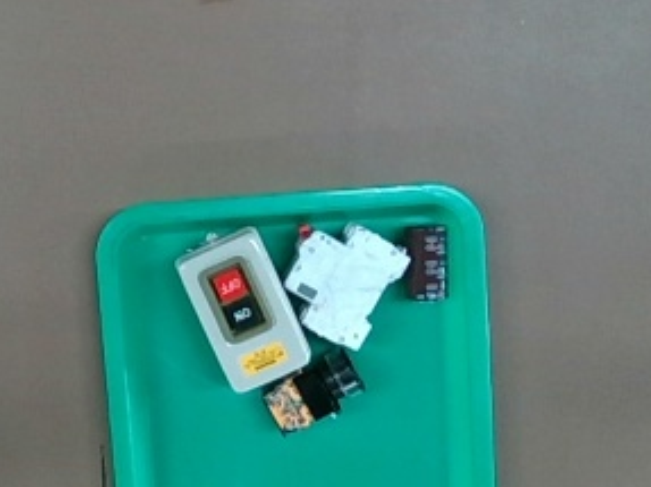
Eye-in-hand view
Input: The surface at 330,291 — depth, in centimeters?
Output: I'd estimate 59.6 cm.
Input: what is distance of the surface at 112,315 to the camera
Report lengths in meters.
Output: The camera is 0.589 m from the surface at 112,315.
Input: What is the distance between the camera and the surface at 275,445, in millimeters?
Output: Estimated at 637 mm.
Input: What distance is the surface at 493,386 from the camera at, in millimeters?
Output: That's 655 mm.
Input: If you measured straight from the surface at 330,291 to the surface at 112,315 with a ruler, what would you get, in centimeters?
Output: My estimate is 14.9 cm.
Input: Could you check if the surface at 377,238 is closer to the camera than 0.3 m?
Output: nope
